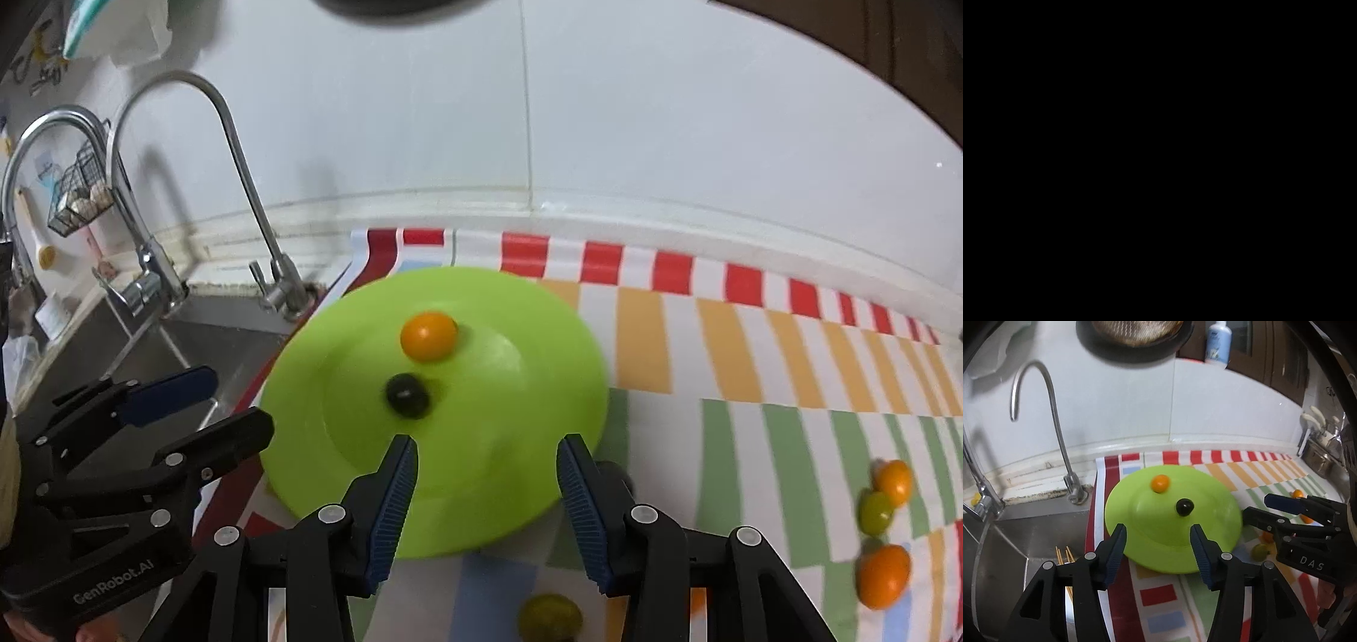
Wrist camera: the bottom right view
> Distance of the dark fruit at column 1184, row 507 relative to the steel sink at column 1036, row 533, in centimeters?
33.7 centimeters.
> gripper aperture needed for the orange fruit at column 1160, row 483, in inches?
1.3 inches.
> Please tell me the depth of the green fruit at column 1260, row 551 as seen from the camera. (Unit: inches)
6.5 inches.
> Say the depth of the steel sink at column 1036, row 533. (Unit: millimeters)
260 millimeters.
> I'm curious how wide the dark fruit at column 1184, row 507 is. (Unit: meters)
0.026 meters.
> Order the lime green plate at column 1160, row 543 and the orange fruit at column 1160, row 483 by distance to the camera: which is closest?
The lime green plate.
